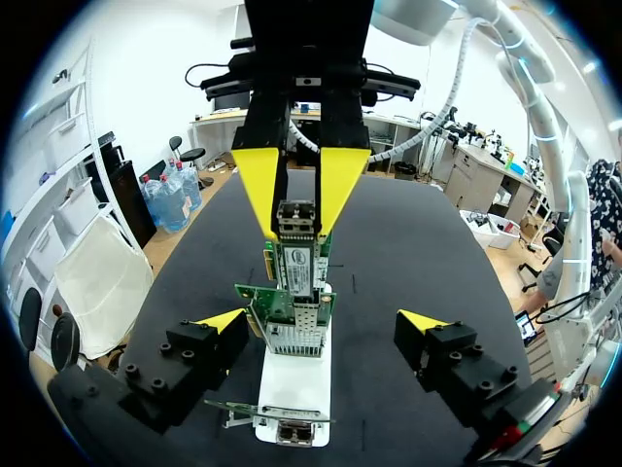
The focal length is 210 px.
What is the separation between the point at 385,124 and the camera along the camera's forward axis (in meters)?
2.349

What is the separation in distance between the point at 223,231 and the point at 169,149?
230.3 centimetres

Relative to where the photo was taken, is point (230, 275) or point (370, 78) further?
point (230, 275)

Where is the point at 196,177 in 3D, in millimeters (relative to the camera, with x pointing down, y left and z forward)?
(-572, 1173, 1626)

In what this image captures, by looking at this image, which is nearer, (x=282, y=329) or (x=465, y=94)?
(x=282, y=329)

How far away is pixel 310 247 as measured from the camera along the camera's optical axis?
10.3 cm

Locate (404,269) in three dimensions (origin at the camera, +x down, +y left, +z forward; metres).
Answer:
(0.055, -0.148, 0.336)

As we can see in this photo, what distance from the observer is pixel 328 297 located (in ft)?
0.433

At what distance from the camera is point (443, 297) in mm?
290

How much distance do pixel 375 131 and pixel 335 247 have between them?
2.645m

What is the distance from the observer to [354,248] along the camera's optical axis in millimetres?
369

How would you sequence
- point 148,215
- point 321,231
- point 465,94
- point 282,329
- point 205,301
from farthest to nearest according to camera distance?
1. point 465,94
2. point 148,215
3. point 205,301
4. point 282,329
5. point 321,231

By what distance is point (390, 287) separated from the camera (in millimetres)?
307

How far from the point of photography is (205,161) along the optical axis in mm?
2511

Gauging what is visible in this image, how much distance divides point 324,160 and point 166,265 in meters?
0.363

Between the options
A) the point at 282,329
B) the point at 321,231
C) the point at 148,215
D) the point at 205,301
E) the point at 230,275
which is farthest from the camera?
the point at 148,215

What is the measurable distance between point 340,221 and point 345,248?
8.2 cm

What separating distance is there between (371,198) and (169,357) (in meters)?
0.515

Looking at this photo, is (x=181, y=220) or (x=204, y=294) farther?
(x=181, y=220)

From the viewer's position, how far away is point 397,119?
207.7 cm

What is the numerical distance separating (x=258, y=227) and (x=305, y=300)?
0.977 feet

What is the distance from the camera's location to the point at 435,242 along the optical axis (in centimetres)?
39.4

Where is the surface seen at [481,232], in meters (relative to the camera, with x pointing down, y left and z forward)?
(-0.052, -1.432, 1.405)
